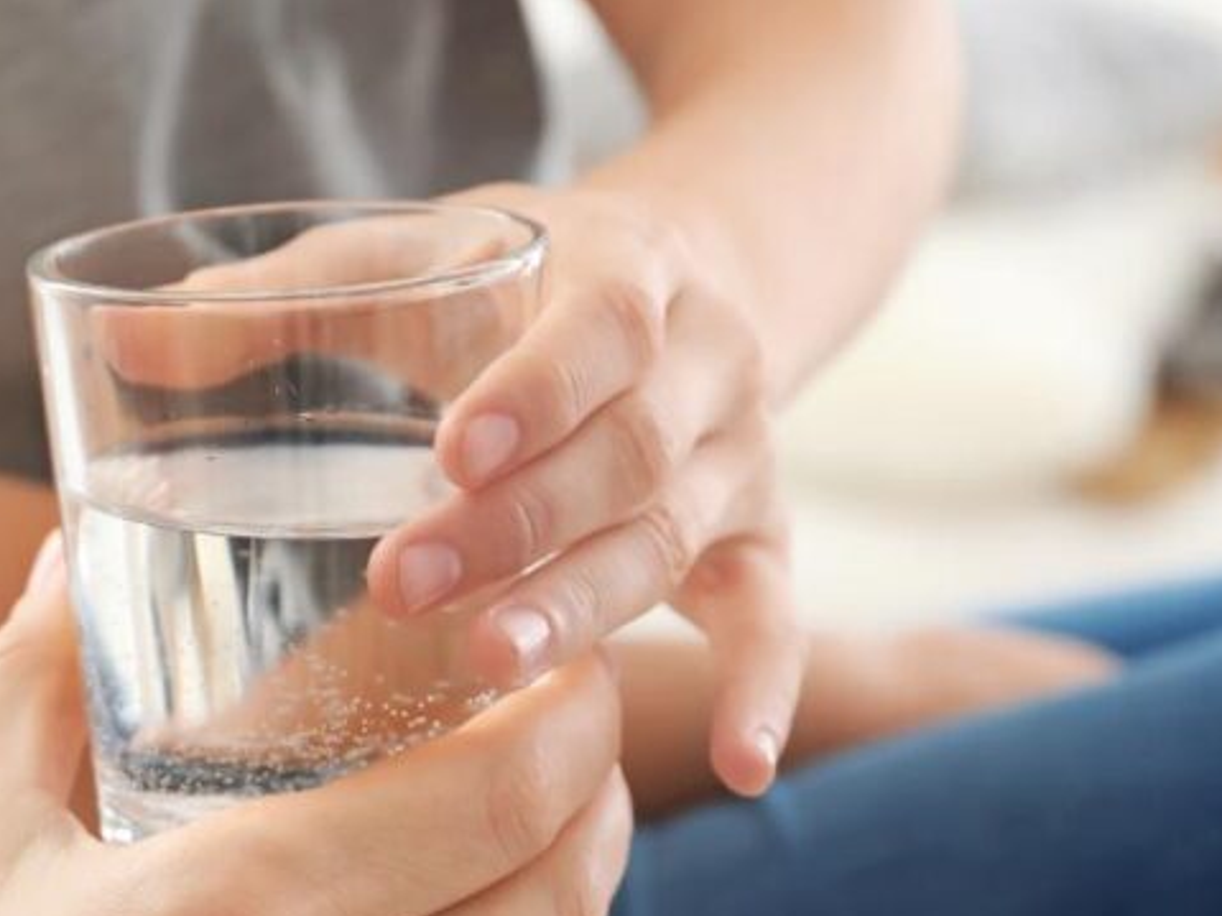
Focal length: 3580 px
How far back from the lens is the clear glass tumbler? Approx. 531 millimeters.
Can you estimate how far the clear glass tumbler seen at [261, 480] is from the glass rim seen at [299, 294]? Approx. 31 millimeters.
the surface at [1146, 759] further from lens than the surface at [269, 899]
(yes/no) Yes.
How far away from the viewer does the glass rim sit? Approx. 515 millimeters.
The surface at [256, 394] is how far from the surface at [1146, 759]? Approx. 287 millimeters.
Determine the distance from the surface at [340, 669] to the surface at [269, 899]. Approx. 38 millimeters.
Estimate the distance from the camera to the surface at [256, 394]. Approx. 523 millimeters.
